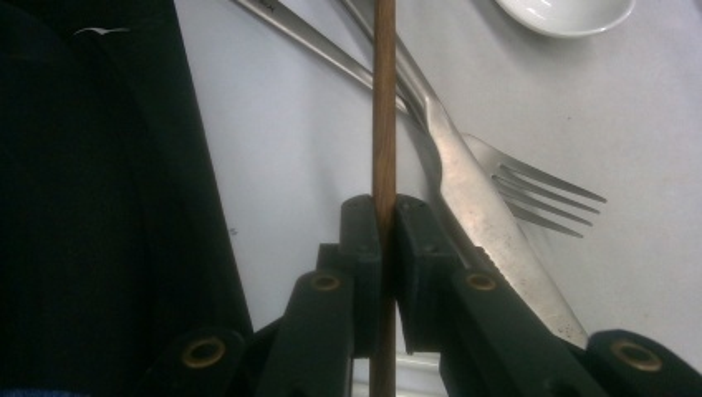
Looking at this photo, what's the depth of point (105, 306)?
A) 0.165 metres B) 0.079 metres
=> A
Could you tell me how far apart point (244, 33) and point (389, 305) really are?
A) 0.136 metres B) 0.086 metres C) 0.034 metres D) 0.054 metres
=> A
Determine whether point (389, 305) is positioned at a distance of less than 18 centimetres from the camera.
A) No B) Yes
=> B
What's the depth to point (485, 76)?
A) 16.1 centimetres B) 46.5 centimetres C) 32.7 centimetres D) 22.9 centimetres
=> A
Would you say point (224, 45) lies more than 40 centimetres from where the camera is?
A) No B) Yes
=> A
